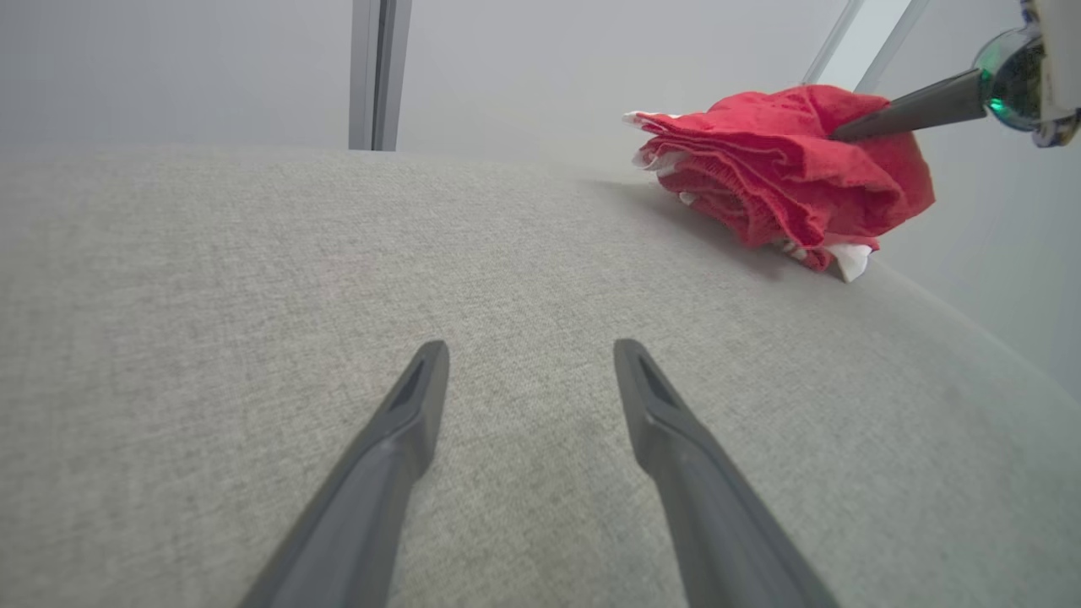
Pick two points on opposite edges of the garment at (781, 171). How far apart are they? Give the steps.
Physical span ≈ 11.5 cm
Edge pixels: (773, 92), (791, 254)
Apparent span = √((791 − 773)² + (254 − 92)²) = 163 px
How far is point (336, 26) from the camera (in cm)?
43.8
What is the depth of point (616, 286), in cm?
19.1
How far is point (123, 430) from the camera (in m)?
0.084
